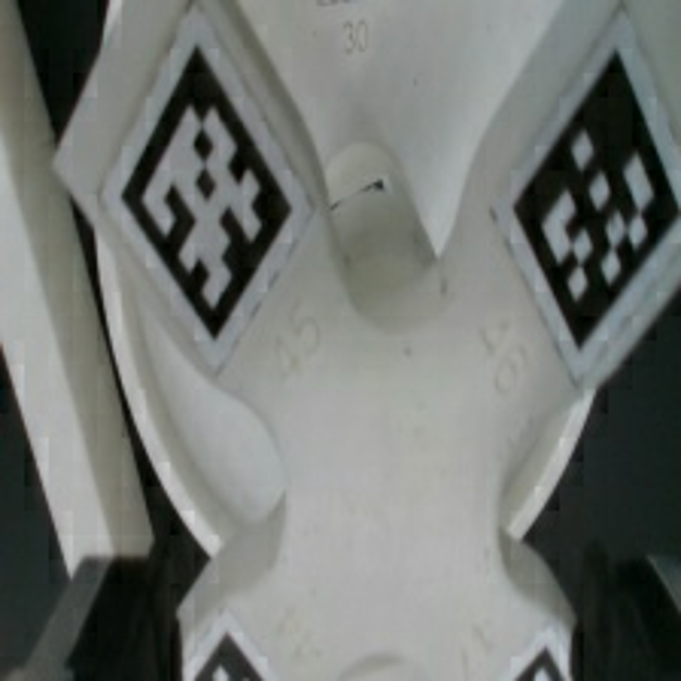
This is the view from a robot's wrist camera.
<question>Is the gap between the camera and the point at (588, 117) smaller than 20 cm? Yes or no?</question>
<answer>Yes</answer>
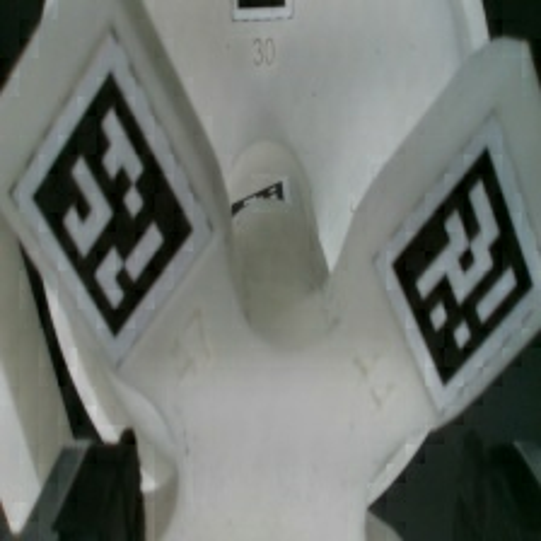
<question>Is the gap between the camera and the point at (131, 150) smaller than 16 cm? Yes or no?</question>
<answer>Yes</answer>
